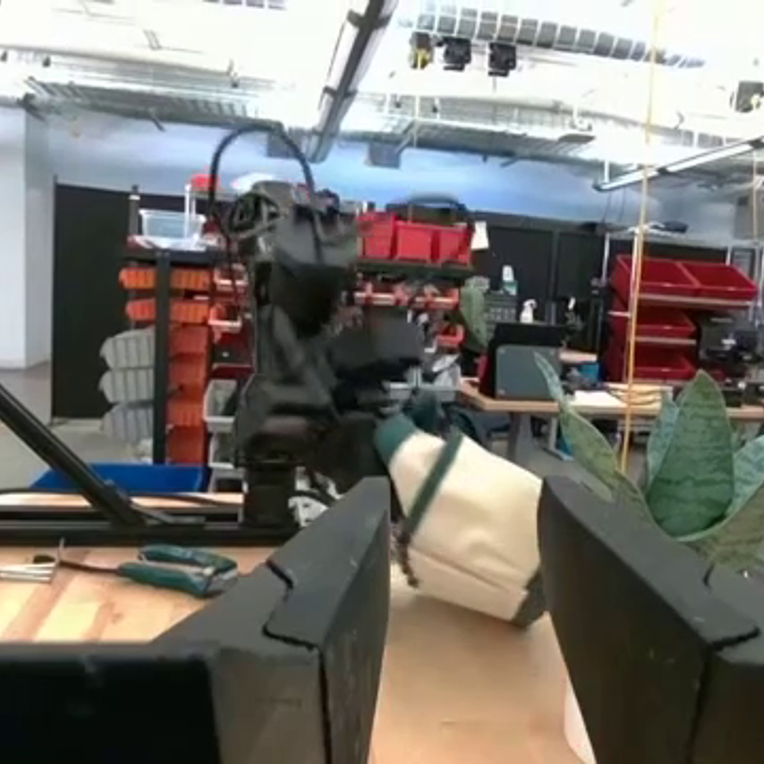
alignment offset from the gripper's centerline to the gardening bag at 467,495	4.0 centimeters right; 17.6 centimeters down
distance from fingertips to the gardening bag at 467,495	36.1 centimeters
